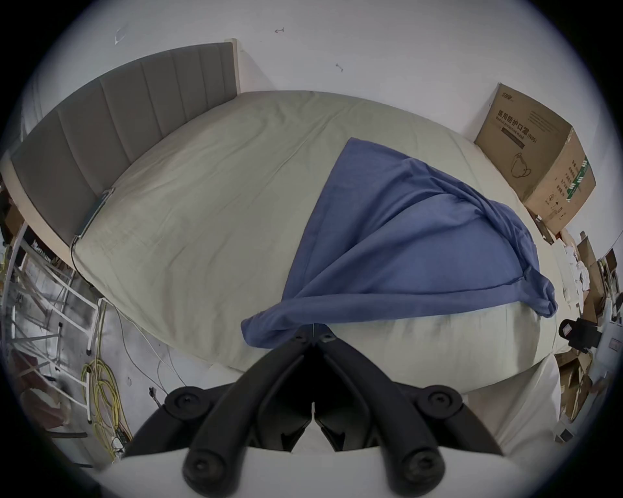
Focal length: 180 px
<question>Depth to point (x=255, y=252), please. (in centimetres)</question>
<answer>Point (x=255, y=252) sits about 21.2 cm away.</answer>
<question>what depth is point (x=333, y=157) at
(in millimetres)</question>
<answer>Approximately 340 mm.</answer>
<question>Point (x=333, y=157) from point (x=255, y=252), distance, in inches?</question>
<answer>~10.0 in</answer>
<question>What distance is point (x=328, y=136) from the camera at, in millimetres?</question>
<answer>About 399 mm.</answer>
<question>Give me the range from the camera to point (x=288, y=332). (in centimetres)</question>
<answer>The camera is 15.8 cm from point (x=288, y=332).</answer>
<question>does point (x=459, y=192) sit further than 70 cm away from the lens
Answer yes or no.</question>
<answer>No.</answer>
